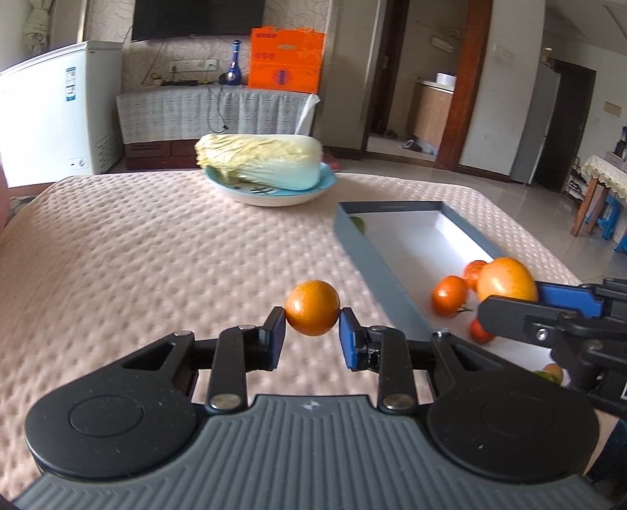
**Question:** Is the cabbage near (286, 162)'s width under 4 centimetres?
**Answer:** No.

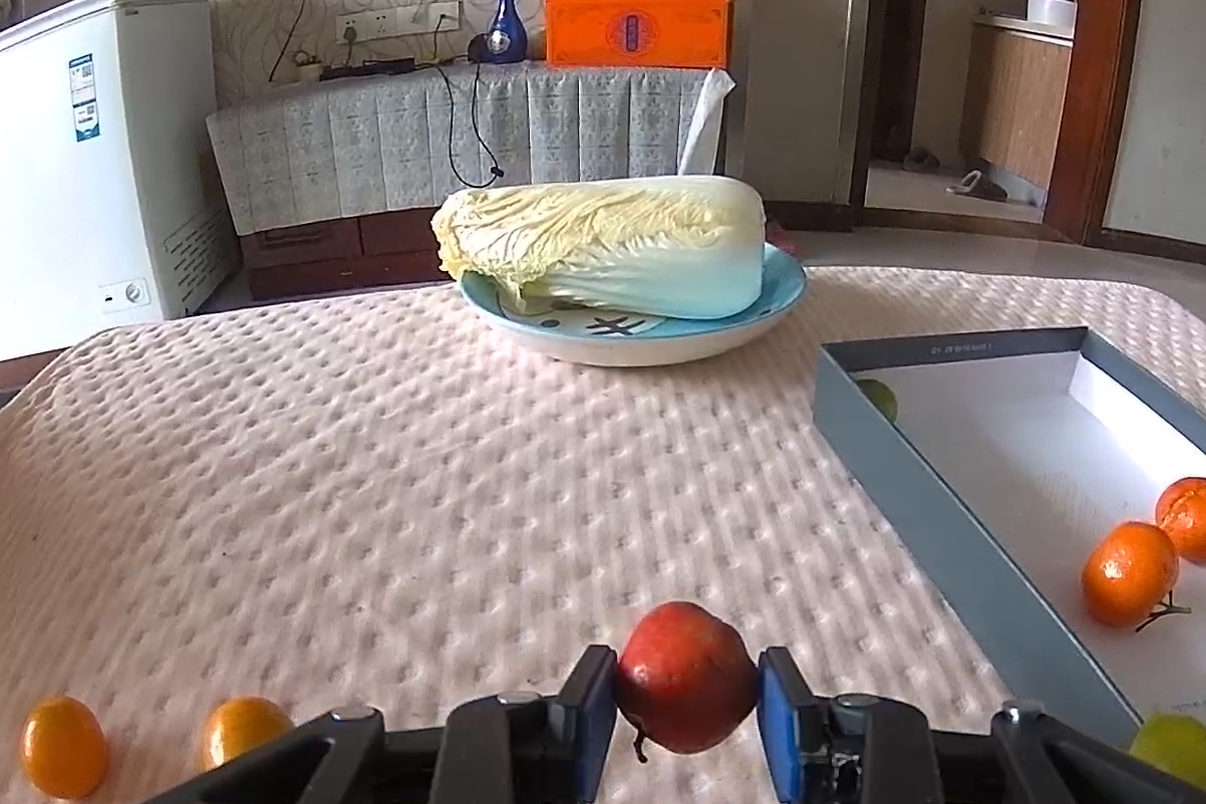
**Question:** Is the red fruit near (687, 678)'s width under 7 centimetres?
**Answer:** Yes.

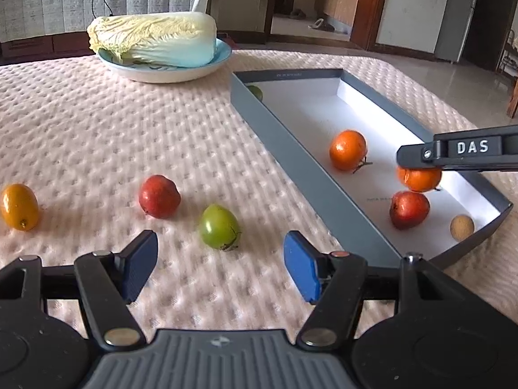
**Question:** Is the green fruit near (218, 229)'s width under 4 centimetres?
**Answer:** Yes.

